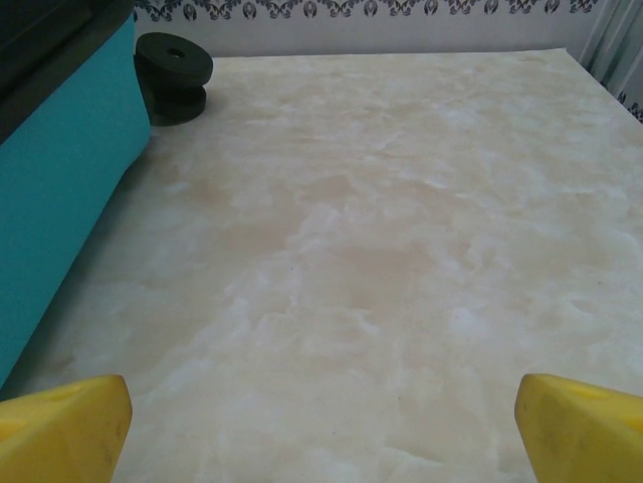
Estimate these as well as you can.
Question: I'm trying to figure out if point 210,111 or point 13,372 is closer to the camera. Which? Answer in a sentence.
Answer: In this photo, of point 210,111 and point 13,372, the one closer to the camera is point 13,372.

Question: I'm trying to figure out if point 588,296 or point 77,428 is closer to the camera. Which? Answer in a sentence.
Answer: In this photo, of point 588,296 and point 77,428, the one closer to the camera is point 77,428.

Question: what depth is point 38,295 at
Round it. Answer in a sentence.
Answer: Point 38,295 has a depth from the camera of 7 in.

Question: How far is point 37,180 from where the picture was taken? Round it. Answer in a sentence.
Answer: The range from the camera to point 37,180 is 6 in.

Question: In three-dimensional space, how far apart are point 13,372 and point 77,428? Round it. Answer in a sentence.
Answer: As the crow flies, point 13,372 to point 77,428 is 6 in.

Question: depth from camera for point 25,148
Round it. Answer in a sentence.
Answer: The camera sees point 25,148 at a depth of 6 in.

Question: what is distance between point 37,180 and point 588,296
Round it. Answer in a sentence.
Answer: distance from point 37,180 to point 588,296 is roughly 10 in

